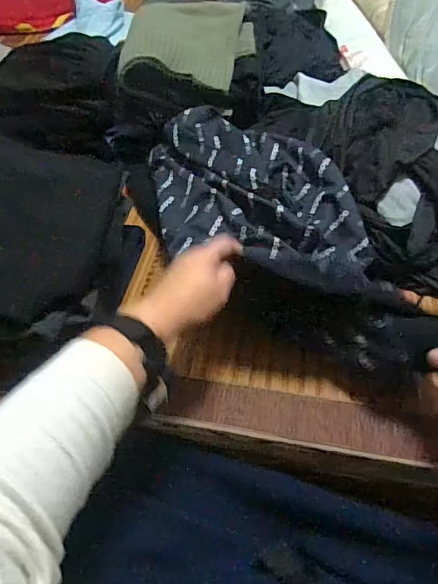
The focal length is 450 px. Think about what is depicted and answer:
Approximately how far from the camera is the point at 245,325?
630 millimetres

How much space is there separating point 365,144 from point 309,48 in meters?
0.519

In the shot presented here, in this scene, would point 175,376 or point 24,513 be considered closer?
point 24,513

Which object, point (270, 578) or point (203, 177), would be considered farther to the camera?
point (203, 177)

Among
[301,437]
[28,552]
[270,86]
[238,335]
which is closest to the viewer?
[28,552]

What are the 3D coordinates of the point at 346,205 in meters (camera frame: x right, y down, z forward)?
(0.183, -0.125, 0.644)

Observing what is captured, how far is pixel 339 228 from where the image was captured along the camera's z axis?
64.8 cm

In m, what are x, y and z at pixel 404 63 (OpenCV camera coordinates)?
(0.403, -0.497, 0.970)

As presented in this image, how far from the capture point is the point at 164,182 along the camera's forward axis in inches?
28.90

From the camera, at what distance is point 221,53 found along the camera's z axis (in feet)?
2.581

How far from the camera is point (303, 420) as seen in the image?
1.814ft

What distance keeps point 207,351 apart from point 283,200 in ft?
0.854

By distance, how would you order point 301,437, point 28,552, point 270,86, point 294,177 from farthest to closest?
1. point 270,86
2. point 294,177
3. point 301,437
4. point 28,552

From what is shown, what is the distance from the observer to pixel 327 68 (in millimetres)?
1025

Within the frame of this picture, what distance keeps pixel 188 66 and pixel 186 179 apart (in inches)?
8.62

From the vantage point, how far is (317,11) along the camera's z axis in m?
1.131

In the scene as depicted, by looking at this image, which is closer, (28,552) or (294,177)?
(28,552)

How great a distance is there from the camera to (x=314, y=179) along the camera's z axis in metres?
0.693

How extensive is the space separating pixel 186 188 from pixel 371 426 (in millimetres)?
435

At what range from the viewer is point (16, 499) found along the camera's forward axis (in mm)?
287

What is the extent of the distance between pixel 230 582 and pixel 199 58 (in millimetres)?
771

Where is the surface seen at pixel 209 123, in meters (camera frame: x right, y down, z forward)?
(-0.016, -0.283, 0.746)

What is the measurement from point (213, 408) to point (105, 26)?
1094 mm
